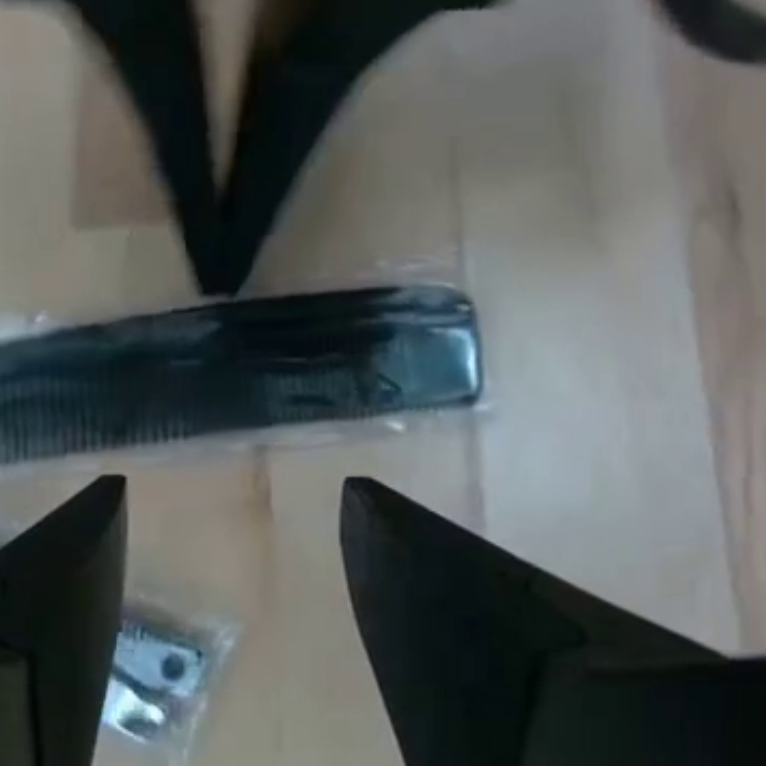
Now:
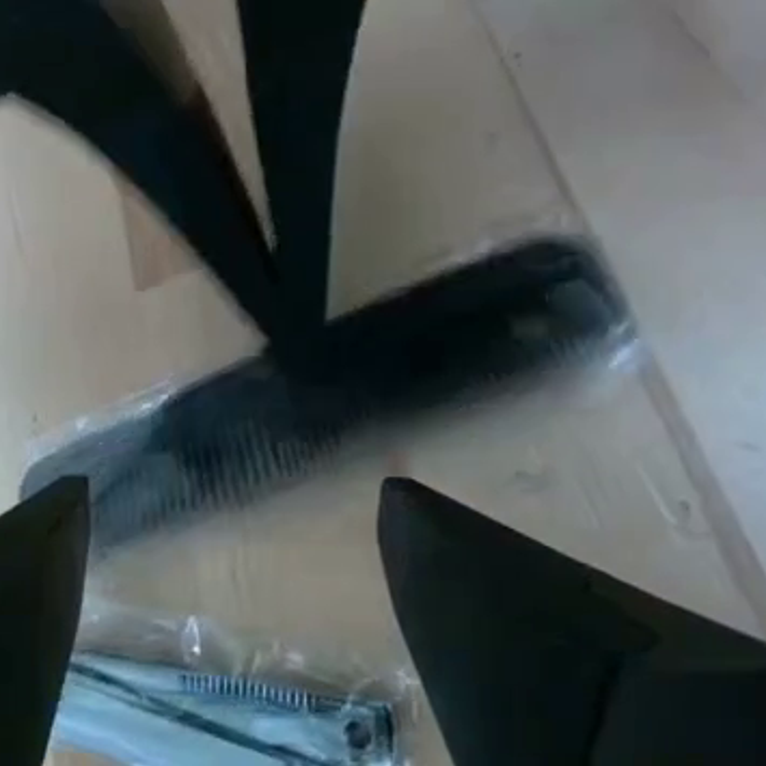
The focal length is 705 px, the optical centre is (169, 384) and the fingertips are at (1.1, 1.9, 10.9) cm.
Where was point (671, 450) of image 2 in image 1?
[465, 505]
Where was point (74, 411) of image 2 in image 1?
out of view
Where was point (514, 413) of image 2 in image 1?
[364, 435]
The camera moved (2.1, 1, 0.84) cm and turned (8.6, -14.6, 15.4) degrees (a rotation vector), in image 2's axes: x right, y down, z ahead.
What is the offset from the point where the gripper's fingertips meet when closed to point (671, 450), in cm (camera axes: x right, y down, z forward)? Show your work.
In image 1: (465, 505)
Lens distortion: small
With the camera's turn undone = (465, 505) rotated by (-8.6, 14.6, -15.4) degrees = (764, 518)
Parallax in x = 764 - 671 = 93 px
Pixels from centre = 764 - 169 = 595 px
Depth = (focal length * move right - pixels from centre * move ahead) / parallax = (705 * 2.1 - 595 * 0.84) / 93 = (1480.5 - 499.8) / 93 = 980.7 / 93 = 10.5 cm
Right of the camera = (x - centre x) * depth / focal length = (671 - 169) * 10.5 / 705 = 7.5 cm
Down from the camera = (y - centre y) * depth / focal length = (450 - 384) * 10.5 / 705 = 1.0 cm
Offset = (right, down, depth) - fingertips = (7.5, 1.0, 10.5) - (1.1, 1.9, 10.9) = (6.4, -0.9, -0.4) cm
If I closed now, would that point be between the fingertips? no
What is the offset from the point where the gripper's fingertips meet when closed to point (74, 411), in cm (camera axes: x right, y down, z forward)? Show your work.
In image 1: out of view, so can't triangulate
Depth: about 16.5 cm
Right of the camera = (x - centre x) * depth / focal length = (74 - 169) * 16.5 / 705 = -2.2 cm
Down from the camera = (y - centre y) * depth / focal length = (411 - 384) * 16.5 / 705 = 0.6 cm
Offset = (right, down, depth) - fingertips = (-2.2, 0.6, 16.5) - (1.1, 1.9, 10.9) = (-3.3, -1.3, 5.6) cm
If I closed now, would that point be between the fingertips? no
